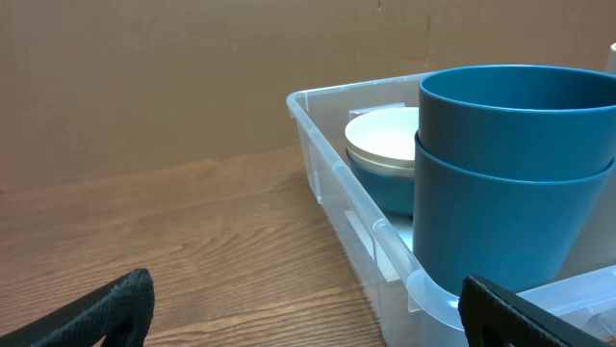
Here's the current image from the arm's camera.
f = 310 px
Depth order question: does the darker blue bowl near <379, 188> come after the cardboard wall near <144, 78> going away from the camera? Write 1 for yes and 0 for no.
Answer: 0
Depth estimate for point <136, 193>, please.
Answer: 51.7 cm.
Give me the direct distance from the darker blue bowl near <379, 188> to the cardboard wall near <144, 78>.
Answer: 42.5 cm.
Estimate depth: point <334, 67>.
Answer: 57.5 cm.
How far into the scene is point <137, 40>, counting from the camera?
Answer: 48.8 cm.
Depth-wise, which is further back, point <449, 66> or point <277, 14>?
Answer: Point <449, 66>.
